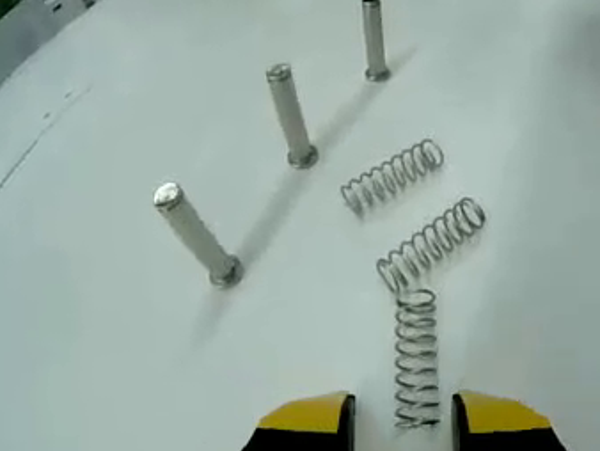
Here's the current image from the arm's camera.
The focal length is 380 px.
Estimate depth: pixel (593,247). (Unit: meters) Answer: 0.133 meters
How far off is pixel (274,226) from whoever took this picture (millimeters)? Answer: 185 millimeters
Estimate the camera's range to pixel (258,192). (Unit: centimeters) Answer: 20.2 centimeters
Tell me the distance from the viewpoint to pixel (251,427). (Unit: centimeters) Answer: 13.2 centimeters
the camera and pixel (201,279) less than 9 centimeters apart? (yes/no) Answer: no
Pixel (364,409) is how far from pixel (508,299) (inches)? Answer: 2.9 inches
